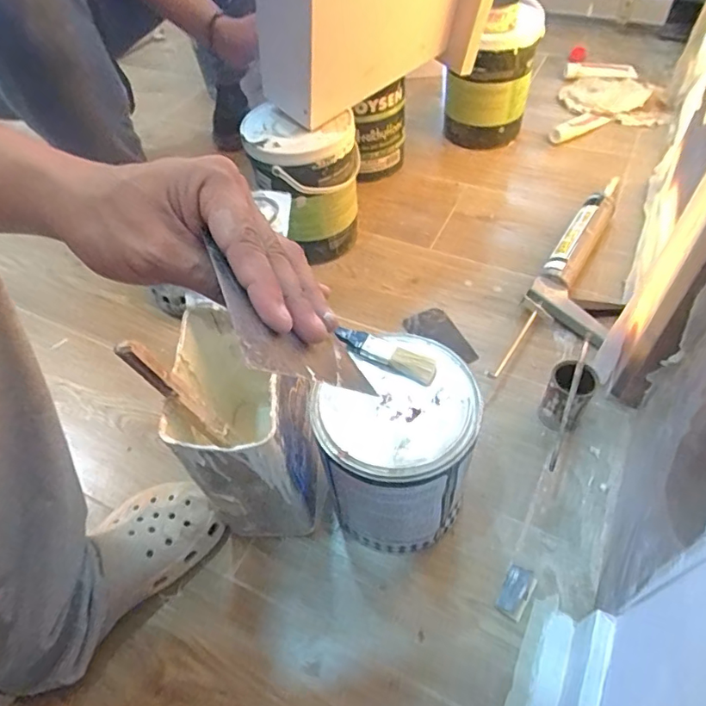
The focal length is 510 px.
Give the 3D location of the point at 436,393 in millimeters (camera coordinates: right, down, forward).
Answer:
(80, 39, 489)

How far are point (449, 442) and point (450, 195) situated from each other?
685 millimetres

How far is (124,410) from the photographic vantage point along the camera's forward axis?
75.2 cm

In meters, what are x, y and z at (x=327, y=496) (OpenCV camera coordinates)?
(-0.031, 0.174, 0.622)

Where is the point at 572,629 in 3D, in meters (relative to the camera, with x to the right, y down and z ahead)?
(0.228, 0.288, 0.533)

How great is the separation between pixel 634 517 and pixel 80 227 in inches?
21.30

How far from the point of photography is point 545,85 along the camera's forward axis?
1264mm

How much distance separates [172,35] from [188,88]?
268 mm

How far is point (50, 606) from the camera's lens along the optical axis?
47.9 centimetres

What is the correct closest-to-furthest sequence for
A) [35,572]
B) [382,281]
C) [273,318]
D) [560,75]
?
[273,318]
[35,572]
[382,281]
[560,75]

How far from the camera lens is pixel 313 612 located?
1.877ft

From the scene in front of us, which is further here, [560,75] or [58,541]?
[560,75]

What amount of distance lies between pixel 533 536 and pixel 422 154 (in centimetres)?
80.2

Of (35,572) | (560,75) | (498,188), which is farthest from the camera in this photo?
(560,75)

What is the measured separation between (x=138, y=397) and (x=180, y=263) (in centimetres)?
56.2

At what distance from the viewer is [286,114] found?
0.793m

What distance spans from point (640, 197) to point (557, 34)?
0.704 m

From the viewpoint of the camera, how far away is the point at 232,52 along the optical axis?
83.9 centimetres

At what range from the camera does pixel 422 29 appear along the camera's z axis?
842 millimetres

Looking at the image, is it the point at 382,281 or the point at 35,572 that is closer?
the point at 35,572

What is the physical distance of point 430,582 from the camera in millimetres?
575

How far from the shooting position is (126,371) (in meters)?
0.789

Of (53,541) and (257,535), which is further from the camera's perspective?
(257,535)
